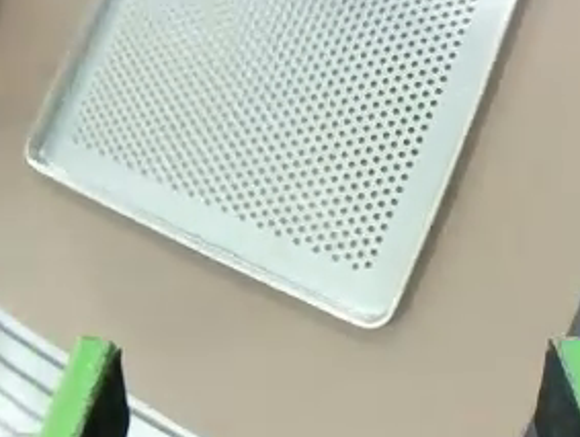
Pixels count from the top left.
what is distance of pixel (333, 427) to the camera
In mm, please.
Around 439 millimetres.

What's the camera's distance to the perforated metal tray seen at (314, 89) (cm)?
Around 47.7 centimetres.

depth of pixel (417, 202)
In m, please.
Around 0.437 metres.

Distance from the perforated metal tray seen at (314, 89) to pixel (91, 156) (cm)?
Around 17.8 centimetres.

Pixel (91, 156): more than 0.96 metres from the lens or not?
No.

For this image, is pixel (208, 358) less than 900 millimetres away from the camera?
Yes.

